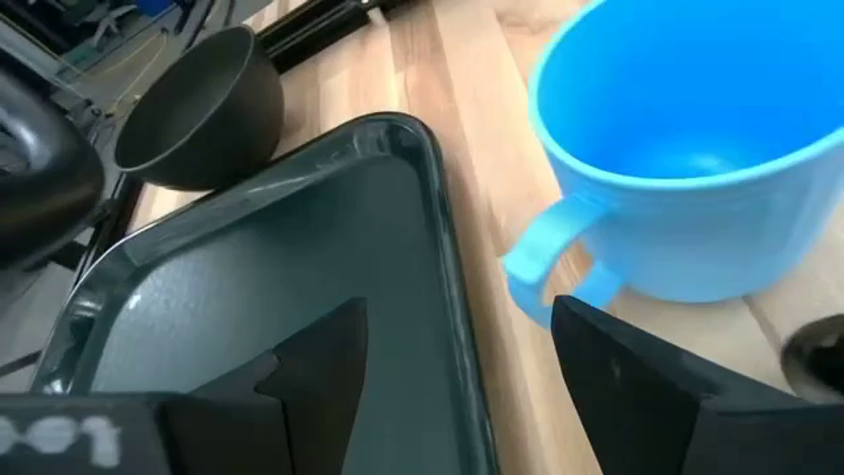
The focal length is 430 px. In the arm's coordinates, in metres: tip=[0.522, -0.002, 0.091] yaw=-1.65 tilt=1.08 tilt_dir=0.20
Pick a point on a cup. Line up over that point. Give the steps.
Cup: at (687, 90)
Where the gripper would land: (550, 408)
Error right in the picture ≈ 0.082 m
Error up in the picture ≈ 0.093 m
Picture right, in the arm's axes = (cos(yaw), sin(yaw)) = (cos(-1.65), sin(-1.65)) = (-0.079, -0.997)
Picture up, in the arm's axes = (-sin(yaw), cos(yaw)) = (0.997, -0.079)
Move = error right × picture right + error up × picture up = 0.082 × (-0.079, -0.997) + 0.093 × (0.997, -0.079) = (0.086, -0.089) m
New position = tip + move = (0.522, -0.002) + (0.086, -0.089) = (0.608, -0.091) m
Length of the move = √(0.086² + (-0.089)²) = 0.124 m
Lined up before the move (within 0.02 m)? 0.124 ≥ 0.02, so no
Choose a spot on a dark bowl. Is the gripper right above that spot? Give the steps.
Dark bowl: at (201, 132)
Where the gripper would land: (550, 408)
Error right in the picture ≈ -0.179 m
Error up in the picture ≈ 0.178 m
Picture right, in the arm's axes = (cos(yaw), sin(yaw)) = (cos(-1.65), sin(-1.65)) = (-0.079, -0.997)
Picture up, in the arm's axes = (-sin(yaw), cos(yaw)) = (0.997, -0.079)
Move = error right × picture right + error up × picture up = -0.179 × (-0.079, -0.997) + 0.178 × (0.997, -0.079) = (0.192, 0.164) m
New position = tip + move = (0.522, -0.002) + (0.192, 0.164) = (0.714, 0.162) m
Length of the move = √(0.192² + 0.164²) = 0.253 m
Lined up (within 0.02 m)? 0.253 ≥ 0.02, so no
